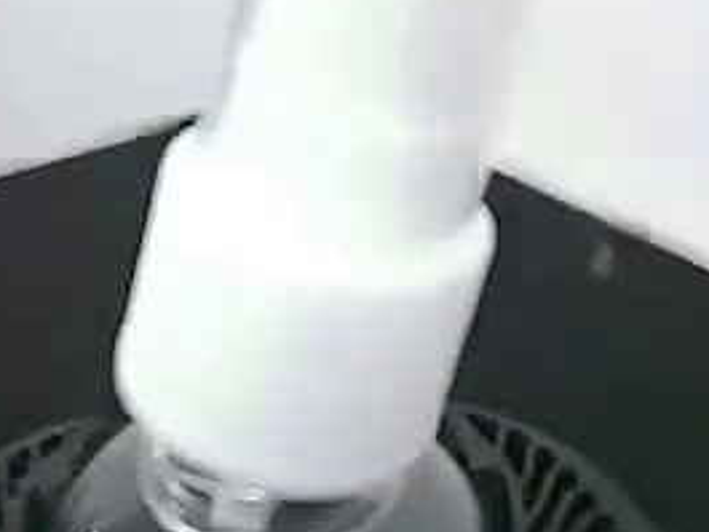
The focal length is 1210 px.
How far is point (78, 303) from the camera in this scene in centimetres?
34.6

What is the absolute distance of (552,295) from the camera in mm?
358

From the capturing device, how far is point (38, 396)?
0.312 m

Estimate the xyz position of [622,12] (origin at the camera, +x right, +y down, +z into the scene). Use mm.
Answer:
(94, -89, 426)

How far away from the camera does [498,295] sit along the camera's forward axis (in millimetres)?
358

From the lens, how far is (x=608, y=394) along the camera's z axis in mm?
322

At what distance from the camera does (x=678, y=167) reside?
429 millimetres

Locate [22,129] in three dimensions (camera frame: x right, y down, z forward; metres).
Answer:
(-0.226, -0.093, 0.824)

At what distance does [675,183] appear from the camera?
0.432m

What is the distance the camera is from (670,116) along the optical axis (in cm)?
42.6

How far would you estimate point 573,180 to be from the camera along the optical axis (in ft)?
1.535

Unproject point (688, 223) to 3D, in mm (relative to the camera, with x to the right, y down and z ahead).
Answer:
(119, -15, 434)
